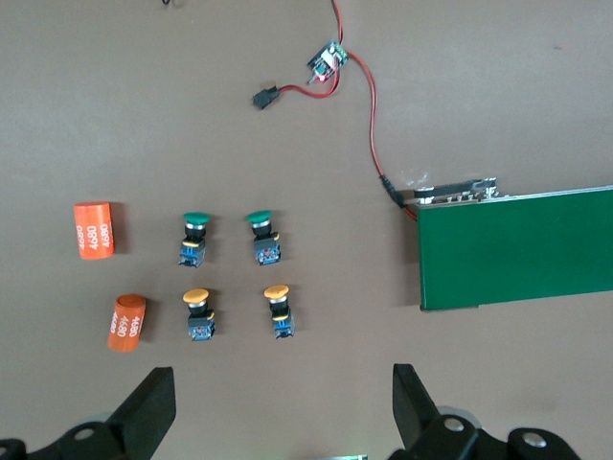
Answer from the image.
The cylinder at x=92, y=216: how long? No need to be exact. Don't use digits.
eight centimetres
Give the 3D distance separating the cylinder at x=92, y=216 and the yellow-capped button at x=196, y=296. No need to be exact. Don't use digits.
nineteen centimetres
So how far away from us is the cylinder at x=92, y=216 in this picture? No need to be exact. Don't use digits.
fifty-four centimetres
